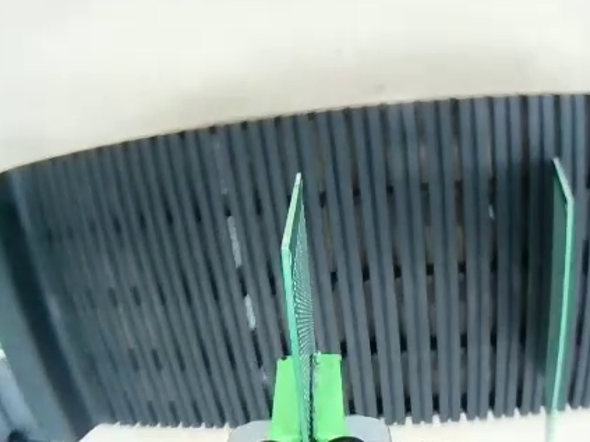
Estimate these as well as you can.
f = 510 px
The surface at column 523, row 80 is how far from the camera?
Around 0.220m.
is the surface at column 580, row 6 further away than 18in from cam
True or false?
false
